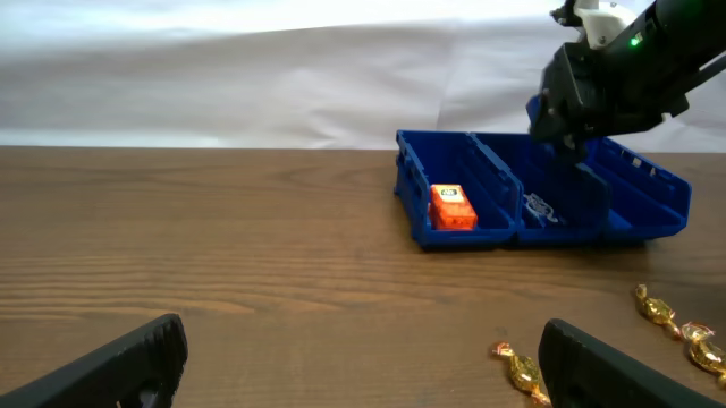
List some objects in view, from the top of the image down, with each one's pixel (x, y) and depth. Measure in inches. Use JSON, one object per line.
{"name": "blue plastic bin", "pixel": [616, 194], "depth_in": 18.8}
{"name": "orange box", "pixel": [449, 209], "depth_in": 15.5}
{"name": "gold wrapped candy", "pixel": [658, 312], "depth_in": 12.9}
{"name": "gold wrapped candy", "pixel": [702, 353], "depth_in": 11.6}
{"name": "gold wrapped candy", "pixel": [524, 373], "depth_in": 10.6}

